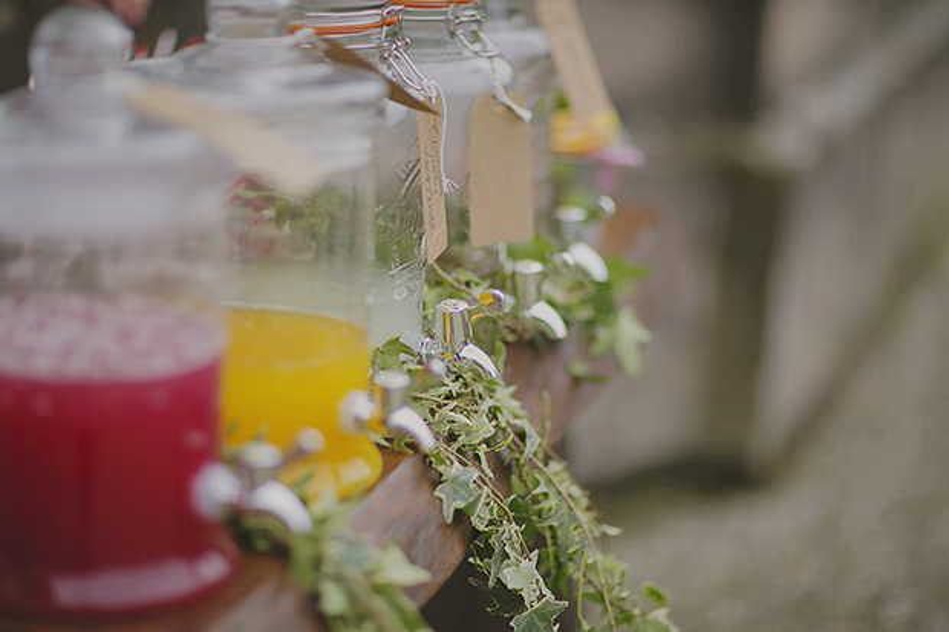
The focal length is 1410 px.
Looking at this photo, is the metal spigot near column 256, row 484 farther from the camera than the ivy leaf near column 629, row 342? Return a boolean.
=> false
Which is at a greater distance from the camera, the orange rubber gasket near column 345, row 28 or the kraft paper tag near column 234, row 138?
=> orange rubber gasket
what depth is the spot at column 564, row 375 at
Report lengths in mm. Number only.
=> 1025
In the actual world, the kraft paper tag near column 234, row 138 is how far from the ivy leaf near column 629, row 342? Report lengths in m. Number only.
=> 0.550
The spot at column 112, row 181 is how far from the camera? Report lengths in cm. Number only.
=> 61.0
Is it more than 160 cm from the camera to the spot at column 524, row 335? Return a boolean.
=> false
